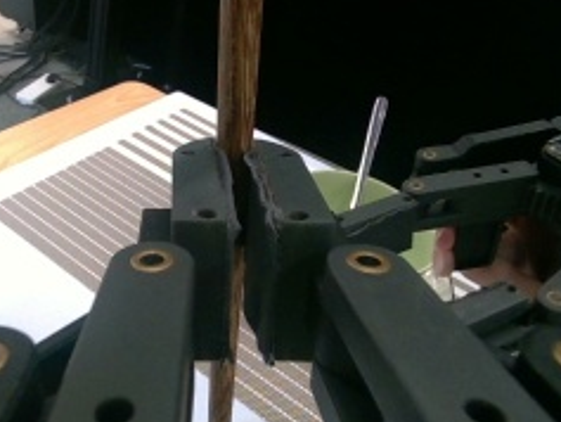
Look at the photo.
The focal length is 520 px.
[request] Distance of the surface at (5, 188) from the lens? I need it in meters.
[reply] 0.419 m.
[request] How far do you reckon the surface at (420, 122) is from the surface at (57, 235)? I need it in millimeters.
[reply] Estimated: 1027 mm.
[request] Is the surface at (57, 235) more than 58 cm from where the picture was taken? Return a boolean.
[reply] false
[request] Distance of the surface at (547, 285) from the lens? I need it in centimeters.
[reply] It's 16.4 cm away.
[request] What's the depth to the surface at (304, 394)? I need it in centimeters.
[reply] Roughly 35.5 cm.
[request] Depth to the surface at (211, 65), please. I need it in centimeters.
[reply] 158.5 cm, roughly.
